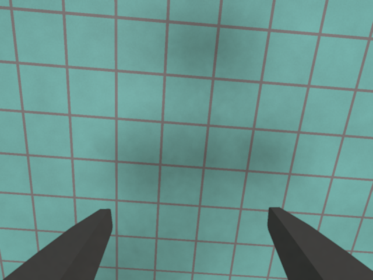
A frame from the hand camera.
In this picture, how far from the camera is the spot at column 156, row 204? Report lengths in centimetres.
22.6 cm

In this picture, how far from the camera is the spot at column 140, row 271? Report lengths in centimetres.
24.8 cm

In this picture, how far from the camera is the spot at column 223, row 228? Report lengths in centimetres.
23.3 cm

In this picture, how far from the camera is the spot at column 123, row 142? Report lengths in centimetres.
20.9 cm

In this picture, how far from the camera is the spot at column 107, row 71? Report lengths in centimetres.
19.3 cm

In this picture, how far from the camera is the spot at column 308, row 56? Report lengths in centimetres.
18.9 cm

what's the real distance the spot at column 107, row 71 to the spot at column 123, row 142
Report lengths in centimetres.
5.7 cm

